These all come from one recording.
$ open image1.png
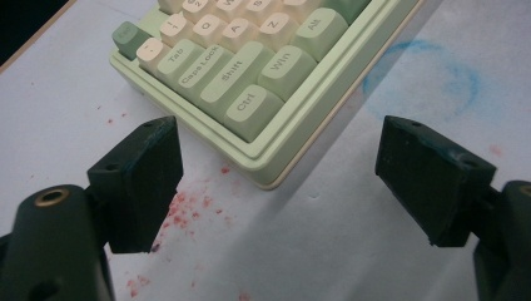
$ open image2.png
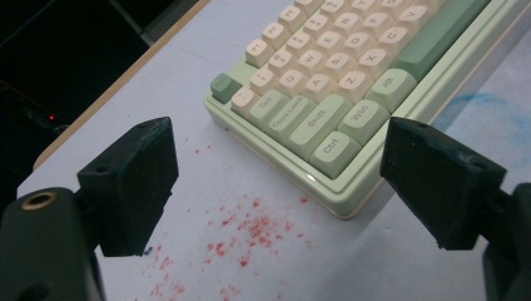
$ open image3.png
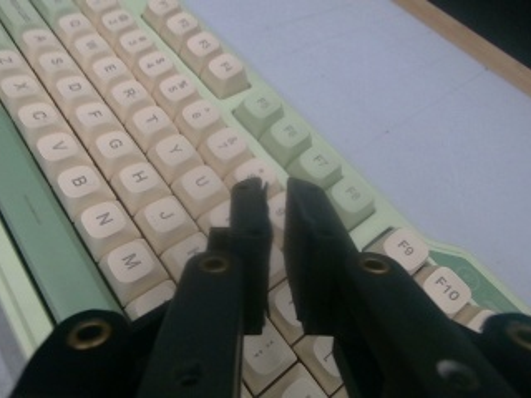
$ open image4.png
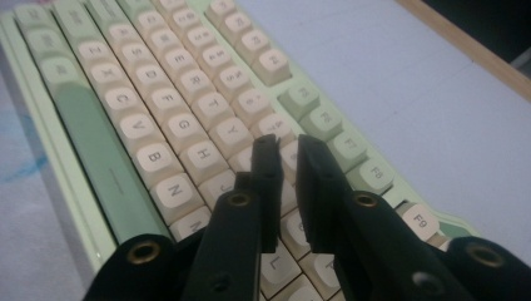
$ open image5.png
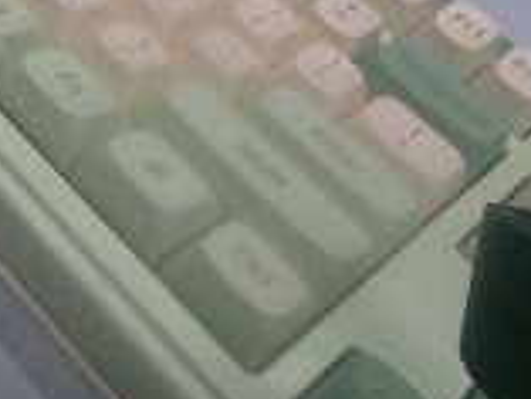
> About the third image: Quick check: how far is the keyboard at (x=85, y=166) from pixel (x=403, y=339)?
about 12.2 centimetres
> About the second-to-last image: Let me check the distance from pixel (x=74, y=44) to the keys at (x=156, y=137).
about 7.7 centimetres
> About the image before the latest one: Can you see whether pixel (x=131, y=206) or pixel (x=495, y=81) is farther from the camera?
pixel (x=495, y=81)
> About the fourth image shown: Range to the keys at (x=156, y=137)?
about 12.7 centimetres
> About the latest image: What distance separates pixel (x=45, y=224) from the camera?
about 11.9 centimetres
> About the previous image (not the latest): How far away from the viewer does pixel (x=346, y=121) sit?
about 14.6 centimetres
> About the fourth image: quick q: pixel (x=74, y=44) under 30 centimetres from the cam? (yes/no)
yes
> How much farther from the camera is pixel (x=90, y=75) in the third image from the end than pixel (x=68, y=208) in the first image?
9.7 centimetres
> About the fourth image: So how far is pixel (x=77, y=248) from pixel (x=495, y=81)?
about 36.8 centimetres
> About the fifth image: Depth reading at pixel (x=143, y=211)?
about 12.1 centimetres
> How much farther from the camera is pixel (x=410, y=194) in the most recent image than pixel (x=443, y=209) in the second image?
7.2 centimetres
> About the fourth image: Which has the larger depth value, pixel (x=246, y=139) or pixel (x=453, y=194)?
pixel (x=453, y=194)
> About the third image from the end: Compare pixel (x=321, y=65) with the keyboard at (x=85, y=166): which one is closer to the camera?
the keyboard at (x=85, y=166)
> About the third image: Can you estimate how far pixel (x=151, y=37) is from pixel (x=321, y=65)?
about 12.3 centimetres
